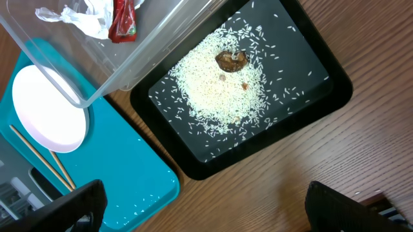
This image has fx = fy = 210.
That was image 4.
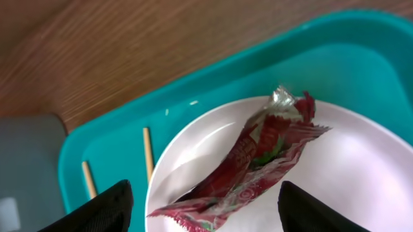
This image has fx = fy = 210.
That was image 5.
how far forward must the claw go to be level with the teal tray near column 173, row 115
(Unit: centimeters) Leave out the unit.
8.7
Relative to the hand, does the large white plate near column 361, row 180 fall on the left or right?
right
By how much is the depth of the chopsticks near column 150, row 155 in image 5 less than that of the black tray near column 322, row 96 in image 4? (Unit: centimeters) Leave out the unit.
10.8
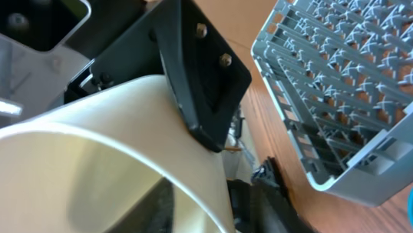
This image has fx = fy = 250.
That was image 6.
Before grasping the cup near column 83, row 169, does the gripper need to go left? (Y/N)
Y
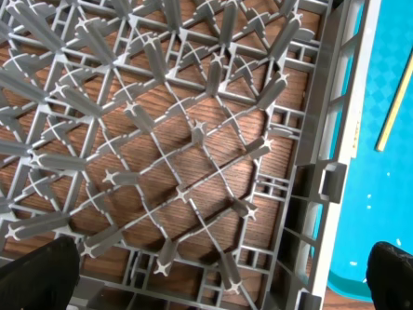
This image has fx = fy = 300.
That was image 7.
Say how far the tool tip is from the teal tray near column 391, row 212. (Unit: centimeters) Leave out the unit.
28.9
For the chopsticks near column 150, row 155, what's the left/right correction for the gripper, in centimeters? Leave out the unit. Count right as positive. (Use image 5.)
-4.8
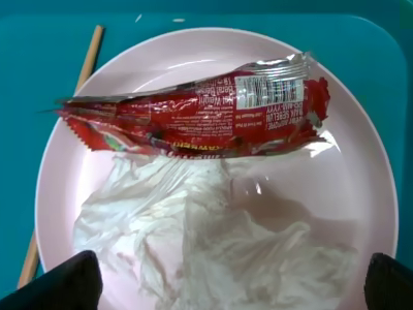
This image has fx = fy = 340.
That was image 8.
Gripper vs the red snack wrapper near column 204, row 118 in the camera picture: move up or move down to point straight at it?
up
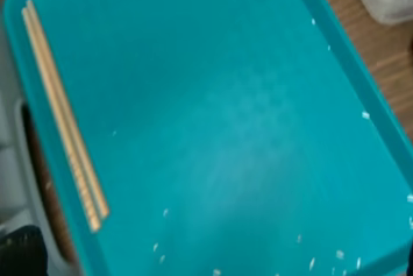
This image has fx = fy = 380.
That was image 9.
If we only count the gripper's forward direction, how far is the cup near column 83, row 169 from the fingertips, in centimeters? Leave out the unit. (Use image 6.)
1.7
